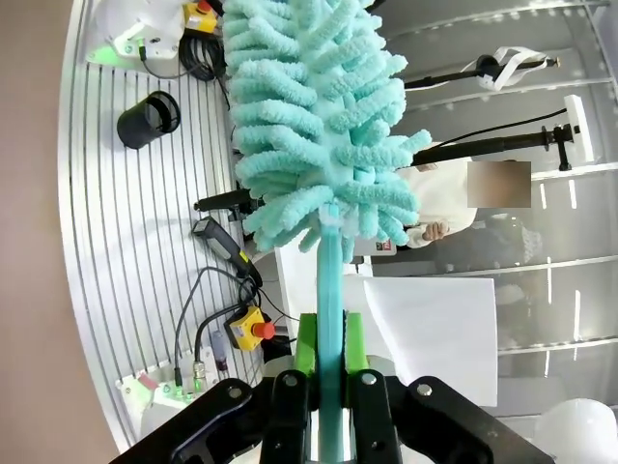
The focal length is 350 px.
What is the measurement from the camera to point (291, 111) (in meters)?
0.116

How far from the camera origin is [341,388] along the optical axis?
11.6 centimetres

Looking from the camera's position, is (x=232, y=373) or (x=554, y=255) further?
(x=554, y=255)

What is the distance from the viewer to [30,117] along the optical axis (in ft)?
1.017

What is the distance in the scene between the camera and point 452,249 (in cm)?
255.0

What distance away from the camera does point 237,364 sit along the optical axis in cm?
78.1

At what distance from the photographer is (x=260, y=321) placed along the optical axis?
0.798m

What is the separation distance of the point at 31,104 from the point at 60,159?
0.176 meters

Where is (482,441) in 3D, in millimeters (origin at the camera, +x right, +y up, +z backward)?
(45, -53, -72)

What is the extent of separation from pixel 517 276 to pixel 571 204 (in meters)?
0.691

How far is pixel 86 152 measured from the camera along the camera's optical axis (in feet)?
1.679

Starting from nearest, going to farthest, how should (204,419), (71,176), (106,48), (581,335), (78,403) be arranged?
(204,419), (78,403), (71,176), (106,48), (581,335)

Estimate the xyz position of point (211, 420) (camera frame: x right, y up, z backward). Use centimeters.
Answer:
(-2.7, -5.0, -8.5)

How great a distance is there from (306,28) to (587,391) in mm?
3206

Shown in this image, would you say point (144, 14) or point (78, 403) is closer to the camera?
point (78, 403)

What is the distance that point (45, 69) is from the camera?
0.322 meters

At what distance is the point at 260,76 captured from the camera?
11.6 centimetres

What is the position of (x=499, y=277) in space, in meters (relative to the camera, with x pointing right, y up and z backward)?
(1.445, -0.308, -2.387)

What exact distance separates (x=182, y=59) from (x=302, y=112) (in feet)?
2.491

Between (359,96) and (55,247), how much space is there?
0.393 meters

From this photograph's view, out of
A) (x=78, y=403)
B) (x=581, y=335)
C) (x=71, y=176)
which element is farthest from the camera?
(x=581, y=335)

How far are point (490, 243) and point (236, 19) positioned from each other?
2671 millimetres

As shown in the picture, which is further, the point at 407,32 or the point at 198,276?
the point at 407,32
